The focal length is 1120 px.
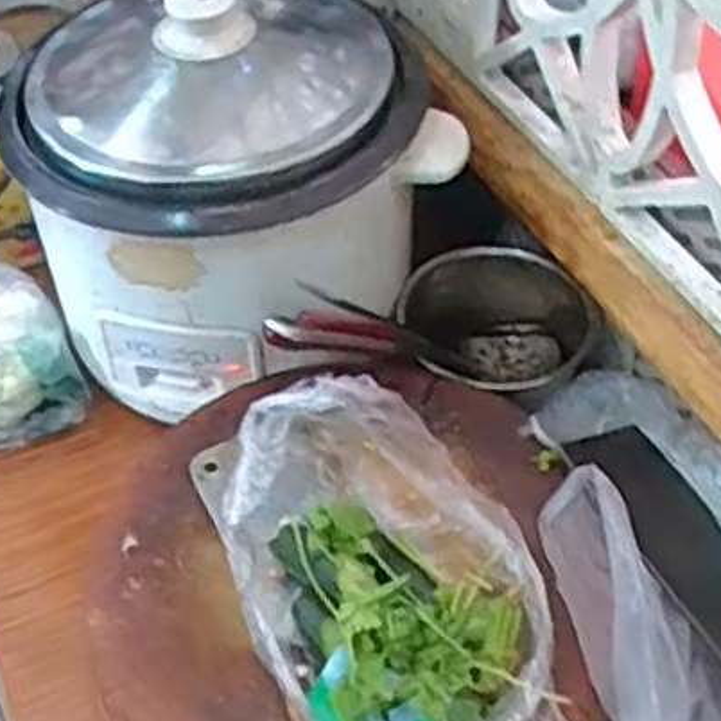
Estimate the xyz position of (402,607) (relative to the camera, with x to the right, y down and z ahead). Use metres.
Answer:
(0.021, 0.122, 0.565)

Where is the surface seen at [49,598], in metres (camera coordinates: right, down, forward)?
(-0.201, 0.153, 0.728)

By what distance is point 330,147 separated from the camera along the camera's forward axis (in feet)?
2.173

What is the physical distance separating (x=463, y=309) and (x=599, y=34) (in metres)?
0.258

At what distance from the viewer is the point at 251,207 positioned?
0.641 metres

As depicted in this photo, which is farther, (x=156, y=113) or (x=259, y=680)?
(x=156, y=113)

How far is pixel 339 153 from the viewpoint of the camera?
66.4cm

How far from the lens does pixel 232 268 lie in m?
0.662

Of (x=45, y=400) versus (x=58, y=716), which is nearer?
(x=58, y=716)

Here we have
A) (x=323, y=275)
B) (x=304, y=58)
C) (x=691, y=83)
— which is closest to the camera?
(x=691, y=83)

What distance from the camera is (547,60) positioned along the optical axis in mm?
705

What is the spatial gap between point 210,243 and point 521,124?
24.2 cm

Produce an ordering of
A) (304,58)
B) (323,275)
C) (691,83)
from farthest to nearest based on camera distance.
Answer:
(304,58) > (323,275) > (691,83)

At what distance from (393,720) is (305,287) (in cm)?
26.2

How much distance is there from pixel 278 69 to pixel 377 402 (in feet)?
0.953

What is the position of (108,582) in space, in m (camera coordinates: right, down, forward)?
(-0.143, 0.125, 0.639)

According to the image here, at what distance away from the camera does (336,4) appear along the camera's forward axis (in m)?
0.810

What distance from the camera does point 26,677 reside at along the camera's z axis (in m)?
0.698

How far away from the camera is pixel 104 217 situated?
64.8 cm

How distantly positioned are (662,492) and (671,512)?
0.013 metres

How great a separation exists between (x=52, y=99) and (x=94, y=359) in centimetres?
17.8

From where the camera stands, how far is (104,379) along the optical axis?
77.7 cm

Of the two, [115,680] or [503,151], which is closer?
[115,680]
